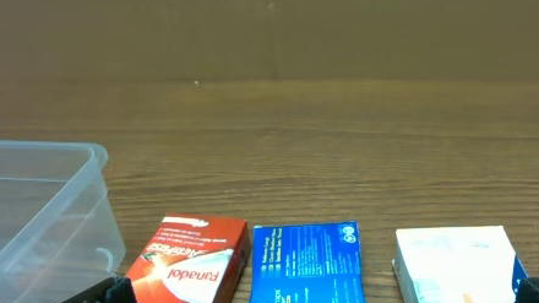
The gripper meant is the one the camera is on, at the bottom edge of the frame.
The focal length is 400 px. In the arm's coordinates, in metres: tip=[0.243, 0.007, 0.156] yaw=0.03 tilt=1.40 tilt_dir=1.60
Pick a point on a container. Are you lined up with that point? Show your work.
Container: at (26, 242)
Spot straight below the gripper: below the picture
Error right in the picture ≈ -0.170 m
Error up in the picture ≈ 0.099 m
Picture right, in the arm's axes = (cos(yaw), sin(yaw)) = (cos(0.03), sin(0.03)) = (1.000, 0.030)
Picture up, in the arm's axes = (-sin(yaw), cos(yaw)) = (-0.030, 1.000)
Move = error right × picture right + error up × picture up = -0.170 × (1.000, 0.030) + 0.099 × (-0.030, 1.000) = (-0.173, 0.094) m
Goal = tip + move = (0.243, 0.007) + (-0.173, 0.094) = (0.070, 0.101) m
Length of the move = √((-0.173)² + 0.094²) = 0.197 m
Lined up (within 0.02 m)? 0.197 ≥ 0.02, so no
